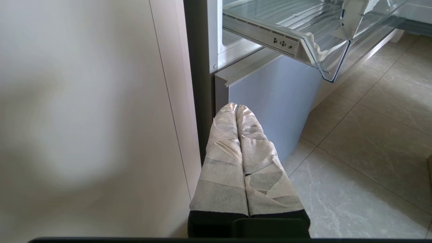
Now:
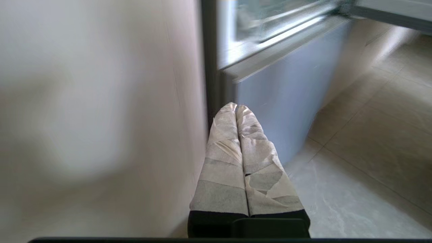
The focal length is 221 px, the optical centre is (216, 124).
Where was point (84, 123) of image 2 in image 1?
[70, 132]
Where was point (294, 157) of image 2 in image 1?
[288, 157]
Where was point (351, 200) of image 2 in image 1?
[346, 199]
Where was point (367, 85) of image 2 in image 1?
[358, 83]
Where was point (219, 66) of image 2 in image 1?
[211, 70]
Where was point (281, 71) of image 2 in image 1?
[273, 73]
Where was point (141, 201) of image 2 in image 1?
[134, 209]
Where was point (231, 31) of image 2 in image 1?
[221, 33]
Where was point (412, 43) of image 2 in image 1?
[400, 41]
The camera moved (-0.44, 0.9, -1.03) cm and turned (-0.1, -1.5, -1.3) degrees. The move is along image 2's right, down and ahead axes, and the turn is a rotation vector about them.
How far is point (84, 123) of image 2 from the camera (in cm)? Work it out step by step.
Same point in image 1: (70, 132)
Lens distortion: small
Without the rotation = (70, 132) rotated by (0.1, 1.5, 1.3) degrees = (78, 128)
Parallax in x = 78 − 84 = -6 px, too small to triangulate
Estimated depth ≈ 39.4 cm
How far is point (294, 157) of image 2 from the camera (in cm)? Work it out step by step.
Same point in image 1: (288, 157)
Lens distortion: small
Without the rotation = (288, 157) rotated by (0.1, 1.5, 1.3) degrees = (294, 159)
Parallax in y = 159 − 157 = 2 px, too small to triangulate
Estimated depth ≈ 131.4 cm
